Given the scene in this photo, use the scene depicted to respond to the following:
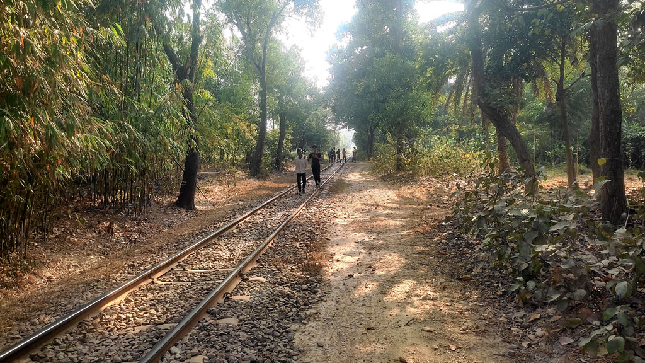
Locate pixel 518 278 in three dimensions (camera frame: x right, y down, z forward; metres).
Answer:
(2.27, 1.13, 4.17)

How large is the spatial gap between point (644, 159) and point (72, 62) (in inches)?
821

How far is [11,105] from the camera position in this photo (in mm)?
3854

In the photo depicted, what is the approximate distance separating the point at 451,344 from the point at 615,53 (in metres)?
5.04

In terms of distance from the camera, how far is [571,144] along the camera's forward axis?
65.3 feet

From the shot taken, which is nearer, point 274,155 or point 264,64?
point 264,64

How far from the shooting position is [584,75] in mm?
9539

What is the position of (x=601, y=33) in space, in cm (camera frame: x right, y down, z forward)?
(421, -223, 543)

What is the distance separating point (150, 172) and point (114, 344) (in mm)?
6318

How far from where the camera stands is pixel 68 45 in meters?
4.46

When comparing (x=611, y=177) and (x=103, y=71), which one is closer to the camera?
(x=611, y=177)

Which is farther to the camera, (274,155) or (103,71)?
(274,155)

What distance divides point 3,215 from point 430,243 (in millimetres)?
6861

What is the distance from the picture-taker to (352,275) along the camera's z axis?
5.54m

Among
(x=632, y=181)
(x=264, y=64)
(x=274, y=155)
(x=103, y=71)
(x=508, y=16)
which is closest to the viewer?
(x=103, y=71)

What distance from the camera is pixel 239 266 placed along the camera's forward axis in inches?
216

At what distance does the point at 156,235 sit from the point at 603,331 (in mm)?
8406

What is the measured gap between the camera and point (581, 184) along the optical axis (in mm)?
12445

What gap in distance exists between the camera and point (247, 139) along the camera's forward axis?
2378 cm

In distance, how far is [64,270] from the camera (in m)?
6.03

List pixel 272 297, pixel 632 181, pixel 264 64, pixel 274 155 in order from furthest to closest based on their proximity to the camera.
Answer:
pixel 274 155 > pixel 264 64 > pixel 632 181 > pixel 272 297

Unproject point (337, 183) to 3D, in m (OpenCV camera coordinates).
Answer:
(0.77, 0.08, 18.03)

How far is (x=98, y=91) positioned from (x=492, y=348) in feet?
20.9
